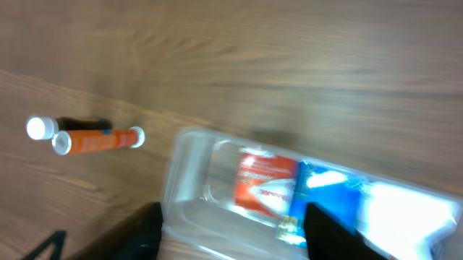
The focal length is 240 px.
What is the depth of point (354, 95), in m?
0.311
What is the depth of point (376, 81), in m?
0.304
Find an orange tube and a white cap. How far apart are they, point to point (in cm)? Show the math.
Orange tube: at (82, 141), depth ≈ 28.2 cm
White cap: at (40, 126), depth ≈ 31.1 cm
Gap across the image ≈ 7.7 cm
Depth gap = 31.1 − 28.2 = 2.9 cm
Distance = √(gap across the image² + depth gap²) = √(7.7² + 2.9²) = 8.2 cm
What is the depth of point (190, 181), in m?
0.375
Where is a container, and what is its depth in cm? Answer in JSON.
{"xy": [230, 231], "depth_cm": 30.6}
